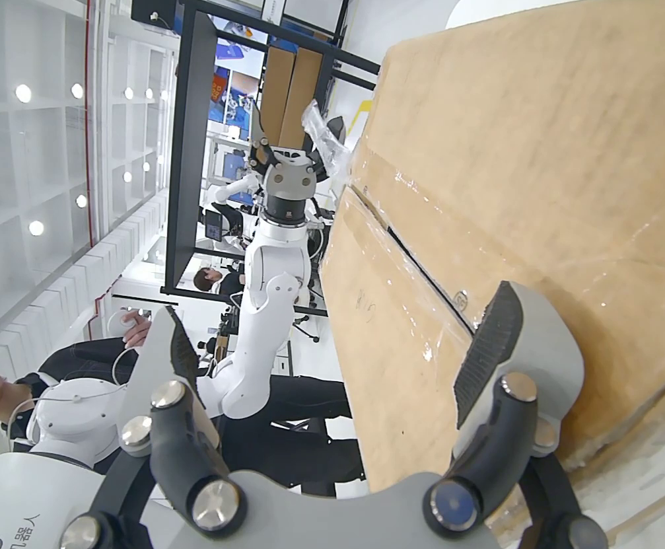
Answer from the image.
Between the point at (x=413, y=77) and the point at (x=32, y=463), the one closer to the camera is the point at (x=413, y=77).
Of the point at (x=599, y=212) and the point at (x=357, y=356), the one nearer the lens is the point at (x=599, y=212).
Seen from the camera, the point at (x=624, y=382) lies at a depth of 89 millimeters.
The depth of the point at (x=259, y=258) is 502 millimeters.
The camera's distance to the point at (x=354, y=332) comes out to 257 millimeters.
